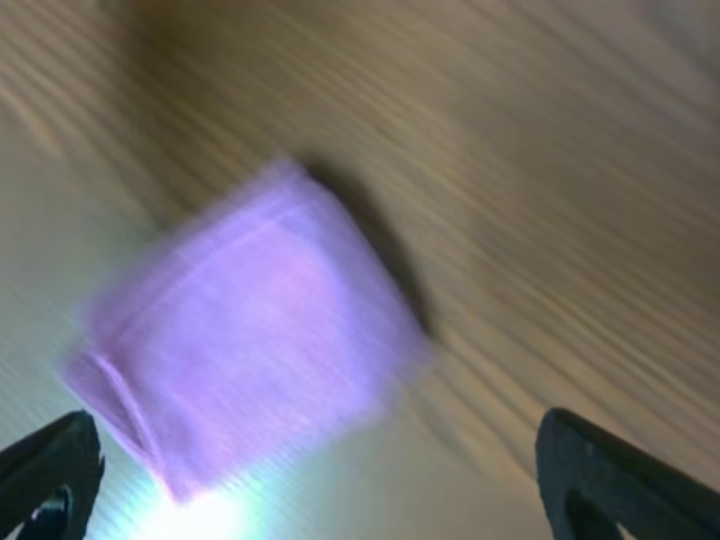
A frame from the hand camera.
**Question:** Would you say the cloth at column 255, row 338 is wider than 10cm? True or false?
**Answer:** true

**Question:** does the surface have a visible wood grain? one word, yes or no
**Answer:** Yes

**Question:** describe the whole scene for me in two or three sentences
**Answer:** A purple piece of fabric lies on a brown wood-grain surface, with a bright glare near its lower edge. Two dark gripper fingers show at the bottom left and bottom right corners. The image is somewhat blurry.

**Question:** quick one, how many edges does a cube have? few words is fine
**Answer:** Twelve edges

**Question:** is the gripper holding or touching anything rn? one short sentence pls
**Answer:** No, the gripper's fingers are open and not touching anything.

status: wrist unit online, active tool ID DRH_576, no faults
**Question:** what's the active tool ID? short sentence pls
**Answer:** The active tool ID is DRH_576.

